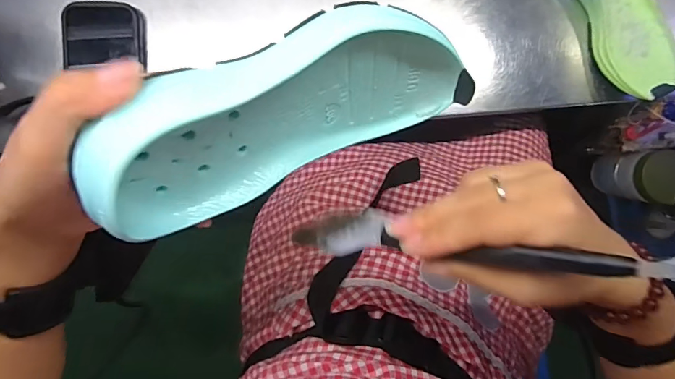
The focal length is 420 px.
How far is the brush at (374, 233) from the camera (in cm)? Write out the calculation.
Opposite edges: (294, 231), (637, 262)
Physical size across the line of sight ~ 17.7 cm
Apparent size = sqrt((637 - 294)**2 + (262 - 231)**2) = 344 px
Distance from the camera = focal length * physical size / apparent size = 420 * 17.7 / 344 = 21.6 cm
